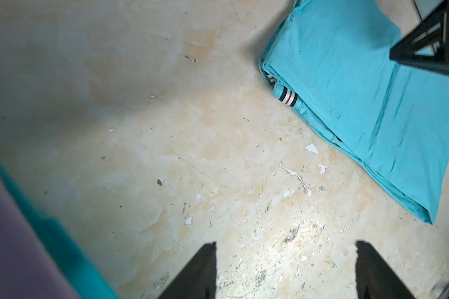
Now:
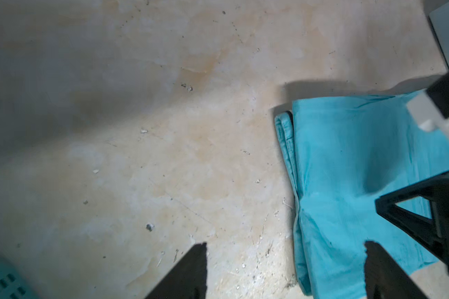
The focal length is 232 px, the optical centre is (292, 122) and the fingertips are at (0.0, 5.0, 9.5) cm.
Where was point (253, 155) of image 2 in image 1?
[252, 122]
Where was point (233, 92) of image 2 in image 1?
[233, 64]
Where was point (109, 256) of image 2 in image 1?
[125, 206]
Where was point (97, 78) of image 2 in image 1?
[110, 47]
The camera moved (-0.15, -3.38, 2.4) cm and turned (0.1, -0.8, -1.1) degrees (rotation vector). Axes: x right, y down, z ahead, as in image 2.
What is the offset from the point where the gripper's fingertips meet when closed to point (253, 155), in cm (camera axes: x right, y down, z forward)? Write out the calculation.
In image 1: (252, 122)
Lens distortion: small
Corrected for the turn = (252, 122) rotated by (-0.1, 0.8, 1.1) degrees = (255, 122)
Parallax in y = 122 − 155 = -33 px
Pixels from centre = 122 − 122 = 0 px
Depth = (focal length × move down − pixels from centre × move ahead) / parallax = (232 × (-3.38) − 0 × 2.4) / (-33) = (-784.16 − 0) / (-33) = -784.16 / (-33) = 23.8 cm
Right of the camera ≈ -4.0 cm
Down from the camera ≈ 3.2 cm
Offset = (right, down, depth) − fingertips = (-4.0, 3.2, 23.8) − (0.0, 5.0, 9.5) = (-4.0, -1.8, 14.3) cm
Between the fingers? no
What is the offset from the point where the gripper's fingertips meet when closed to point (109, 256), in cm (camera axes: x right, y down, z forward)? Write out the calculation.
In image 1: (125, 206)
Lens distortion: small
Corrected for the turn = (125, 206) rotated by (-0.1, 0.8, 1.1) degrees = (128, 202)
Parallax in y = 202 − 256 = -54 px
Pixels from centre = 202 − 122 = 80 px
Depth = (focal length × move down − pixels from centre × move ahead) / parallax = (232 × (-3.38) − 80 × 2.4) / (-54) = (-784.16 − 192) / (-54) = -976.16 / (-54) = 18.1 cm
Right of the camera ≈ -14.2 cm
Down from the camera ≈ 9.8 cm
Offset = (right, down, depth) − fingertips = (-14.2, 9.8, 18.1) − (0.0, 5.0, 9.5) = (-14.2, 4.8, 8.6) cm
Between the fingers? no
